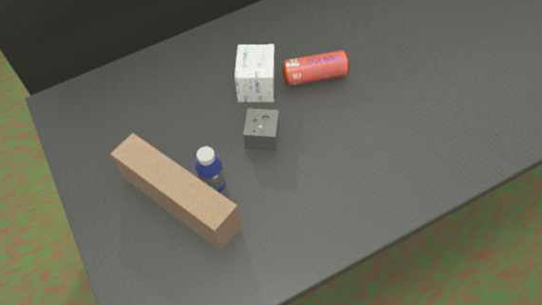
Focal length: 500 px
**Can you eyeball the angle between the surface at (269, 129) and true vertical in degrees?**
90

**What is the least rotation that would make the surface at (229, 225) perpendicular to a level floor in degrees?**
0

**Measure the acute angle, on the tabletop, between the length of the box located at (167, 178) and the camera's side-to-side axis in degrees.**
37

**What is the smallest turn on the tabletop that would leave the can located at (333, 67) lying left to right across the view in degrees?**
11

